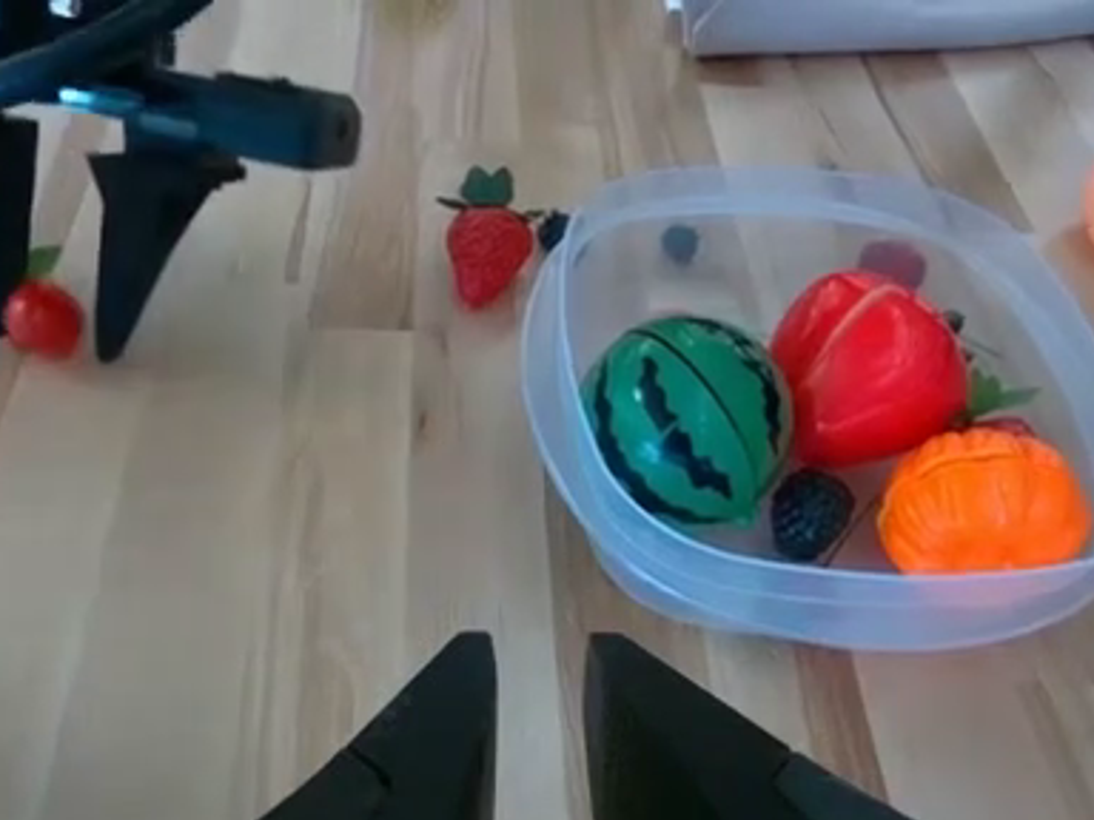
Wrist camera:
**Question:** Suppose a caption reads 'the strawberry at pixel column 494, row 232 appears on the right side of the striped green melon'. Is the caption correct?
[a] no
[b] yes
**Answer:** a

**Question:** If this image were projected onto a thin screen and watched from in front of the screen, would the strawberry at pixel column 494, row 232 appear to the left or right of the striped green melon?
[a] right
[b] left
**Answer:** b

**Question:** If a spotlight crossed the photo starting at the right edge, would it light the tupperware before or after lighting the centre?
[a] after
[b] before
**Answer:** b

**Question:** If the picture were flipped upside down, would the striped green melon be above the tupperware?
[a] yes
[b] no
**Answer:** a

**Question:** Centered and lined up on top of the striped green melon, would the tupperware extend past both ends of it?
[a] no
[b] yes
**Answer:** b

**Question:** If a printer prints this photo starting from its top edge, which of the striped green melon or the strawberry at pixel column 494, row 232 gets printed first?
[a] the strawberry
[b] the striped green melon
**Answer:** a

